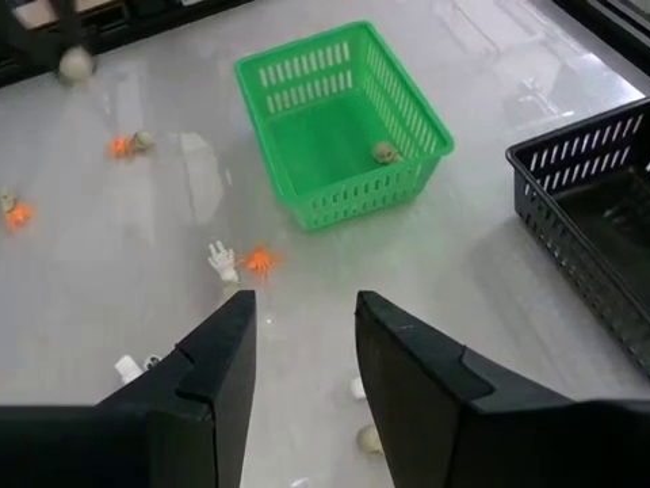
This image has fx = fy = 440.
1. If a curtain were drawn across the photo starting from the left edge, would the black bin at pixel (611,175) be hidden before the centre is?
no
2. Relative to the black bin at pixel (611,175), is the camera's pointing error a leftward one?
yes
